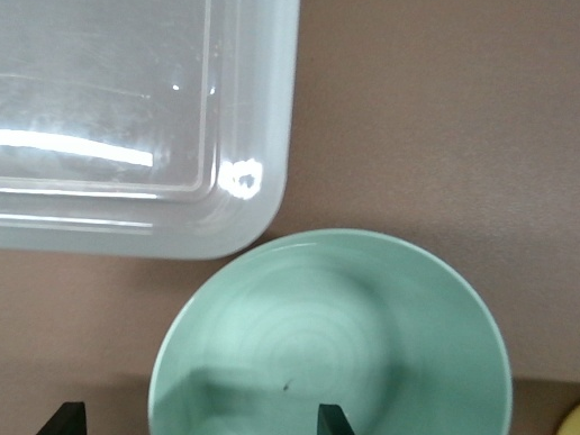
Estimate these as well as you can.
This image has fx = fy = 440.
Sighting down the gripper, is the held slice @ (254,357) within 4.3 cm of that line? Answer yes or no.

not found

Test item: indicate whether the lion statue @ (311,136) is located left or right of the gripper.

no lion statue in view

Point to the bowl.

(336,332)

